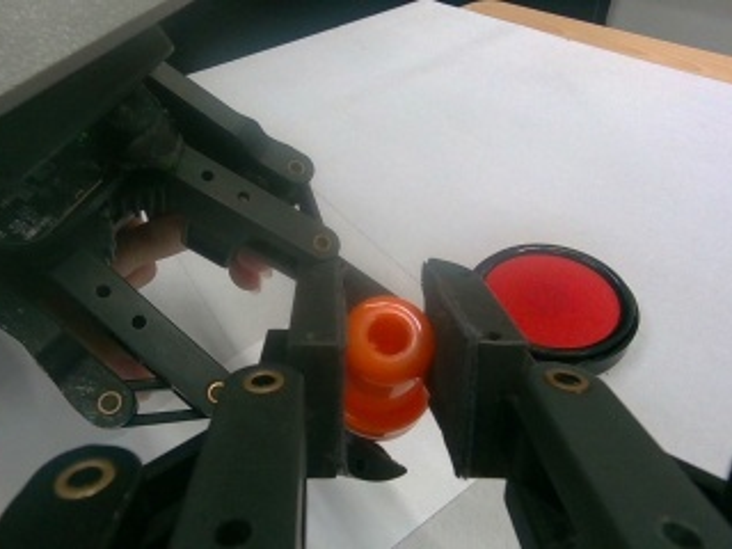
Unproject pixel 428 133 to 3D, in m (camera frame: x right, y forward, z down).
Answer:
(0.043, 0.349, -0.098)

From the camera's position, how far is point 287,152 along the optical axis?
134 millimetres

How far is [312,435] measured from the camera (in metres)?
0.074

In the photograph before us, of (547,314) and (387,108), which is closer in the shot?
(547,314)

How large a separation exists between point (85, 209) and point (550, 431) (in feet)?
0.321

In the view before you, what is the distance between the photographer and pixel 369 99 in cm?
39.5

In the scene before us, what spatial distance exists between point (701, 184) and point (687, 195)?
14 millimetres

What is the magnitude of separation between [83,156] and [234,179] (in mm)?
34

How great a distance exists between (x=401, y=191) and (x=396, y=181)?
1.0 centimetres

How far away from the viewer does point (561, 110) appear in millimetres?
359

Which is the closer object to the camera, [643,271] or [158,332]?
[158,332]

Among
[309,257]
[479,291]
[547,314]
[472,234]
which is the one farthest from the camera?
[472,234]

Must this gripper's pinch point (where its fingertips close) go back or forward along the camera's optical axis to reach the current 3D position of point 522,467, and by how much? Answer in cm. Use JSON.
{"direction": "back", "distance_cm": 4.0}

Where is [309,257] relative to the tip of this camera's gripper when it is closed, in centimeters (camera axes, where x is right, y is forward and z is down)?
(-1.7, 1.6, -1.1)

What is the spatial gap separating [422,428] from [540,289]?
0.082 meters

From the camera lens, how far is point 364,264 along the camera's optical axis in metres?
0.258

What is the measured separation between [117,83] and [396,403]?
0.078 metres

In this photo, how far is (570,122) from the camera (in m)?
0.345

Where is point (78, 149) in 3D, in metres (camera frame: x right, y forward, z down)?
(-0.062, 0.103, -0.027)

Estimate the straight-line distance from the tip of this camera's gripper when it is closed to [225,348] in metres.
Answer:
0.132

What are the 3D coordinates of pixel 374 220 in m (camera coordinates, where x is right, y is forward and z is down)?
(0.004, 0.284, -0.031)

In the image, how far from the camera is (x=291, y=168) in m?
0.134

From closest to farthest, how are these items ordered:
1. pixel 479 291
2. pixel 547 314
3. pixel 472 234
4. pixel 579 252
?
pixel 479 291 < pixel 547 314 < pixel 579 252 < pixel 472 234

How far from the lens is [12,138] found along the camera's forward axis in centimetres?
7.6

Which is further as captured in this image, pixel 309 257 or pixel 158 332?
pixel 309 257

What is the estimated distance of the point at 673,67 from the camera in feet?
1.411

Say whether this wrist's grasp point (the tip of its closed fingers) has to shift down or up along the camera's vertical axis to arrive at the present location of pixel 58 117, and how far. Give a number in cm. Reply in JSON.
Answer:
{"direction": "up", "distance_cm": 3.3}
